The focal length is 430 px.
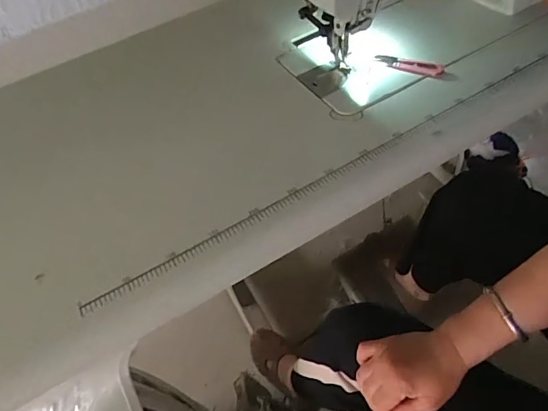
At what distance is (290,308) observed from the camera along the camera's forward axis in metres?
1.131

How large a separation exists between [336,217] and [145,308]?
23.0cm

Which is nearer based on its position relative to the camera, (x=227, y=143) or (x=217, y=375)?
(x=227, y=143)

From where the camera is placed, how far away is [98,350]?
17.20 inches

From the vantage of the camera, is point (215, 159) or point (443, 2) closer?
point (443, 2)

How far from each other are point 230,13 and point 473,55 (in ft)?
1.286

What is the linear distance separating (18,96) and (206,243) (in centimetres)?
47.9

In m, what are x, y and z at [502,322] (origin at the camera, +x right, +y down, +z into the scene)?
(0.244, 0.125, 0.462)

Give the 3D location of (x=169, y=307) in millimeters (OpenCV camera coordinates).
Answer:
(-109, 106, 448)

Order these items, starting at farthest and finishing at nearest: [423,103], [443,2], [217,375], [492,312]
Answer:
[217,375], [443,2], [423,103], [492,312]

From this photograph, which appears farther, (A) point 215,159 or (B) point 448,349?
(A) point 215,159

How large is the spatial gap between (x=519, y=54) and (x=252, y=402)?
71.9 cm

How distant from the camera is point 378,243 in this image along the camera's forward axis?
108.5cm

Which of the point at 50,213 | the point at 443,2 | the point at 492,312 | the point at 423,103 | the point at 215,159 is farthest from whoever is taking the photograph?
the point at 215,159

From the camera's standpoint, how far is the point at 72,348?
1.407 ft

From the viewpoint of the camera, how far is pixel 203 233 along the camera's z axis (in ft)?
3.190

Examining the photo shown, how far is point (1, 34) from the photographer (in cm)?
228.1

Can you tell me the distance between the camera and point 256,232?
0.476m

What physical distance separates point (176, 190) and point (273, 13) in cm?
40.6

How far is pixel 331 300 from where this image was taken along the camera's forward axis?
1131 mm

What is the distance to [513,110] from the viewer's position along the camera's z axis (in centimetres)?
54.3

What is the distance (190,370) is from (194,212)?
1.242ft

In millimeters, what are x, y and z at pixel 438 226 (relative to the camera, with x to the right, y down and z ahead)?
(291, 37, 765)
